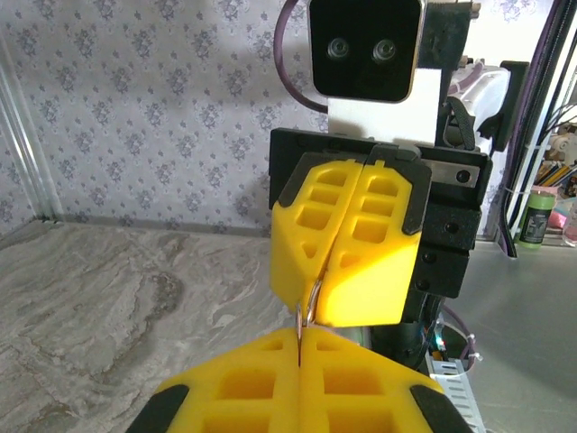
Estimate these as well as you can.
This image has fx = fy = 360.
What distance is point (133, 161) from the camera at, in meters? 0.772 meters.
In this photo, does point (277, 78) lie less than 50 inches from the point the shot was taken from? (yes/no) Yes.
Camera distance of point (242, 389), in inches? 2.9 inches.
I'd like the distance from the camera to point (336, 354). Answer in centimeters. 7.5 centimeters.
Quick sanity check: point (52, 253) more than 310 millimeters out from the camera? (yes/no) Yes.
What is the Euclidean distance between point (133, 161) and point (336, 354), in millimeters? 799 millimeters.
